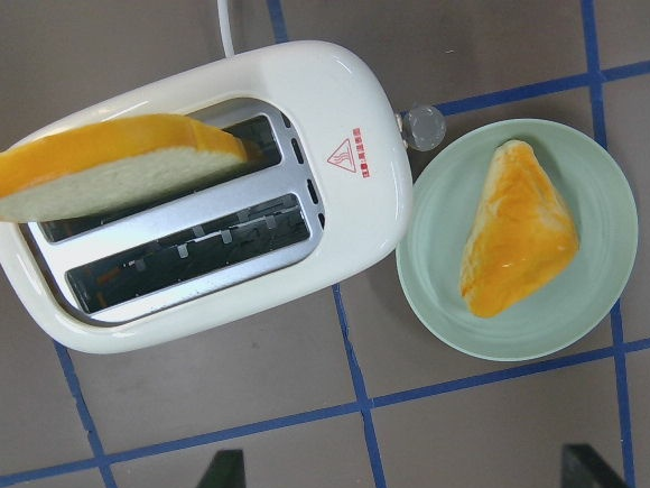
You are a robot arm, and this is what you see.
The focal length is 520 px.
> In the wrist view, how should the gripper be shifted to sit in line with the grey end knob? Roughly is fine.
2 cm right, 12 cm up
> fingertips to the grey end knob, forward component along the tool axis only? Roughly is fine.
14 cm
